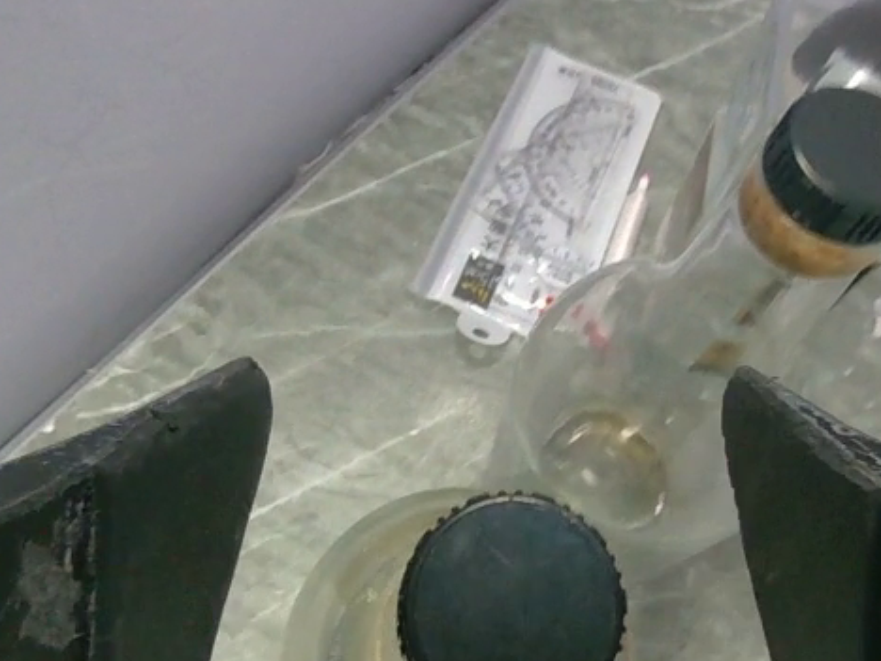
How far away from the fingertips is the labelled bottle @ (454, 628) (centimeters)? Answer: 6.0 centimetres
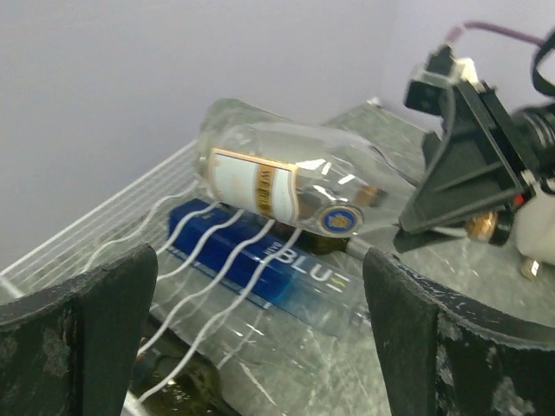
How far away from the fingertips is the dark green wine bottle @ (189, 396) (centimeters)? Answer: 27.5 centimetres
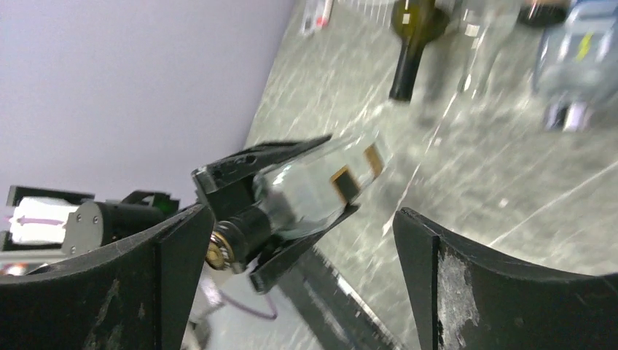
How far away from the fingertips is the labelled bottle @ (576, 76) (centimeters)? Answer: 26.2 centimetres
